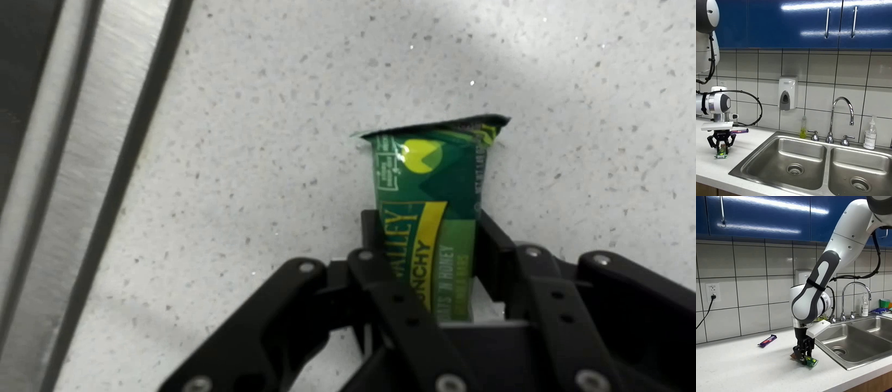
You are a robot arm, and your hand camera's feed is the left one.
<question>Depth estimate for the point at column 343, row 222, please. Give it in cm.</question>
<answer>18.1</answer>
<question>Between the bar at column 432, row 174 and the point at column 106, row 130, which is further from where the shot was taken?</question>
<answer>point at column 106, row 130</answer>
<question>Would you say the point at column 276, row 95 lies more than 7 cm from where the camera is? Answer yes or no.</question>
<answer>yes</answer>
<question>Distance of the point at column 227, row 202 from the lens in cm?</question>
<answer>18.3</answer>
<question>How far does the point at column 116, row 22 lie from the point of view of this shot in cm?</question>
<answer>16.4</answer>
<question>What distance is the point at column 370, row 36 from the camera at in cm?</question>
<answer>16.1</answer>
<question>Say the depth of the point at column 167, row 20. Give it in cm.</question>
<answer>16.4</answer>
